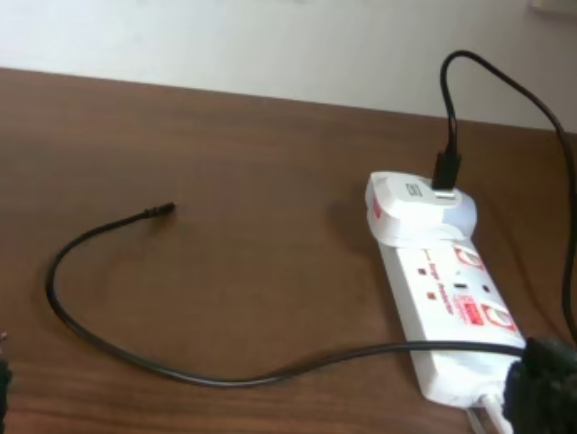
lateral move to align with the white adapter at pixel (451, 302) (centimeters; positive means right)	11.3
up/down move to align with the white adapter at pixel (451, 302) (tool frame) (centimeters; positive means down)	14.4
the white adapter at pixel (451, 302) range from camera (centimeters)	32.8
